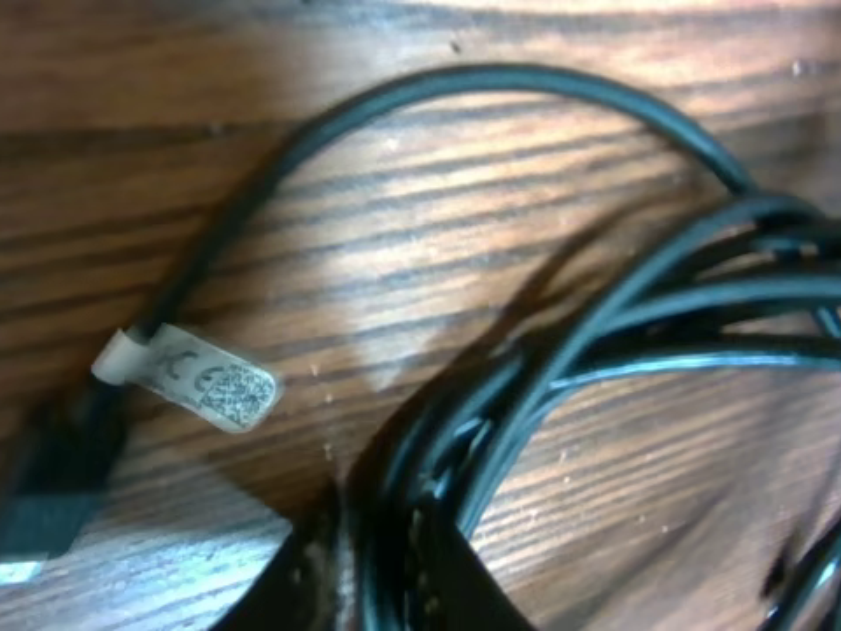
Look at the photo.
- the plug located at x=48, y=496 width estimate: 1.2 centimetres
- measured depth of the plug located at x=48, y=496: 7.0 centimetres
